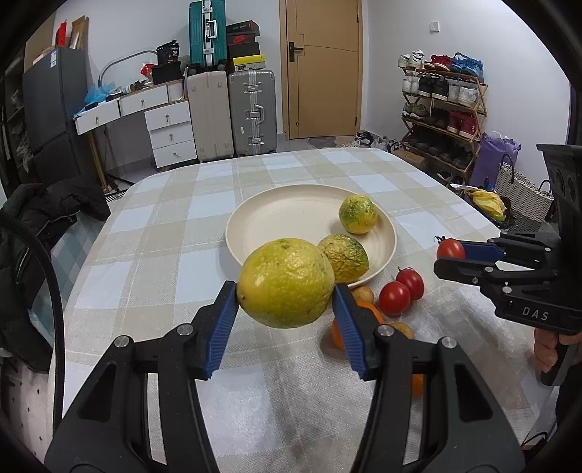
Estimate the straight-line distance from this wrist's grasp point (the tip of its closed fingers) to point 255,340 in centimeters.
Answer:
6.8

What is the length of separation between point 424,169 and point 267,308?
5.616 feet

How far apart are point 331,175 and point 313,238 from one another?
19.6 centimetres

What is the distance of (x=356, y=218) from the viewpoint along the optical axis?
0.239m

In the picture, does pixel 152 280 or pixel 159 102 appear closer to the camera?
pixel 152 280

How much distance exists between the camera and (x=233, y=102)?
53.55 inches

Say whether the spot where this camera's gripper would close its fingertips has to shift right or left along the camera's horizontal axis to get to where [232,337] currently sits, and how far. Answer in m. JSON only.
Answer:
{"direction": "left", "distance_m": 0.043}

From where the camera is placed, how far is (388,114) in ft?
6.305

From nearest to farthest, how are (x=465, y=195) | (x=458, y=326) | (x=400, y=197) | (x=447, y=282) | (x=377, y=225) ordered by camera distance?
(x=458, y=326) → (x=447, y=282) → (x=377, y=225) → (x=400, y=197) → (x=465, y=195)

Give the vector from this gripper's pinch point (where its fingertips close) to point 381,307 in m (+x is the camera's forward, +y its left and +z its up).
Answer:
(0.039, -0.081, -0.032)

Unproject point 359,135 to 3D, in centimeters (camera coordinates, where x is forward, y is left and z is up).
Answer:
(209.7, -76.9, 97.4)

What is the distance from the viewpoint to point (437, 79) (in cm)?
94.7

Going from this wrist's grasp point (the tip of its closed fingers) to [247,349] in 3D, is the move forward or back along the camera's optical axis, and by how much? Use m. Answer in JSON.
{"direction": "forward", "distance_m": 0.027}

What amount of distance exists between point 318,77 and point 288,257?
241.6cm

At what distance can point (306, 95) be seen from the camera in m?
1.993

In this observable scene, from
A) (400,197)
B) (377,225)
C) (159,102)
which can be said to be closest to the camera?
(377,225)

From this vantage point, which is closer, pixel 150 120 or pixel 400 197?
pixel 400 197

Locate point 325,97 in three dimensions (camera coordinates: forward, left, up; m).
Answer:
(2.053, -0.425, 1.392)

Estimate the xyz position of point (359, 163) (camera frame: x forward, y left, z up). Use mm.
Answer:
(472, -167, 147)

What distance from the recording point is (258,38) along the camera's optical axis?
1.510 meters

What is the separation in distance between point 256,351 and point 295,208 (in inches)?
7.89

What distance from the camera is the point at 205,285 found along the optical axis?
20.9cm

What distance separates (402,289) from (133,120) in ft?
7.250

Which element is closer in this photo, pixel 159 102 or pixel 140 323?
pixel 140 323

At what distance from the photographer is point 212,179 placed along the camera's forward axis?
1.341 feet

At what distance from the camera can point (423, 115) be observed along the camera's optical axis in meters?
1.226

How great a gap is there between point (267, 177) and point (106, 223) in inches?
12.30
